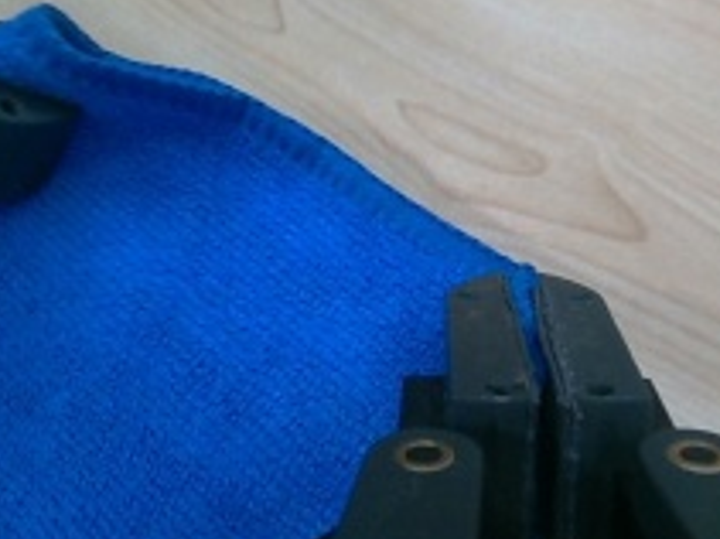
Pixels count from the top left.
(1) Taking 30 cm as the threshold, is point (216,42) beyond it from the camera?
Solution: No.
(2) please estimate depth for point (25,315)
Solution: About 13.1 cm.
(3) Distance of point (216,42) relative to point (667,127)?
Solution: My estimate is 10.8 cm.
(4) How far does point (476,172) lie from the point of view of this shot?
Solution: About 15.6 cm from the camera.
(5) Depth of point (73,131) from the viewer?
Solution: Close to 13.1 cm.
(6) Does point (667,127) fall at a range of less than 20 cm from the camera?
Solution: Yes.
